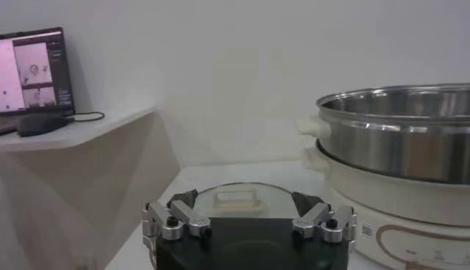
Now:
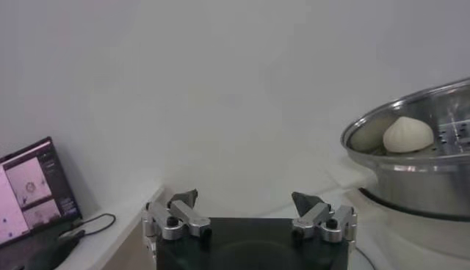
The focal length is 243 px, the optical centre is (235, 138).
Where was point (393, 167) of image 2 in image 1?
[344, 122]
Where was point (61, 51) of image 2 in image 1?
out of view
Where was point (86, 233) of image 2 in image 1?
[75, 120]
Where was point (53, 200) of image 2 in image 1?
[52, 88]
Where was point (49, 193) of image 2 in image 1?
[50, 80]
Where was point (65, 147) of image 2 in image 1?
[74, 43]
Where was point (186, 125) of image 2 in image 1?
[191, 57]
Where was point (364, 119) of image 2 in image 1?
[345, 95]
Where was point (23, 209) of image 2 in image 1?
[23, 87]
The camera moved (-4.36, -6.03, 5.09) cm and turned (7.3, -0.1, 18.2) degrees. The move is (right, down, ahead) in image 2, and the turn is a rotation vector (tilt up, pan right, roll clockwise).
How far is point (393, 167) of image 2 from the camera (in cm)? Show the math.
In image 1: (344, 122)
Lens distortion: small
Without the rotation = (344, 122) rotated by (-7.3, 0.1, -18.2) degrees = (338, 119)
Shift in x = 338 - 393 = -55 px
Pixels from centre = 338 - 235 = 103 px
Depth = (focal length * move right - pixels from centre * move ahead) / shift = (243 * (-4.36) - 103 * 5.09) / (-55) = (-1059.48 - 524.27) / (-55) = -1583.75 / (-55) = 28.8 cm
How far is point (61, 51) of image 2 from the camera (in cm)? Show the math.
In image 1: out of view, so can't triangulate
Estimated depth ≈ 70.2 cm
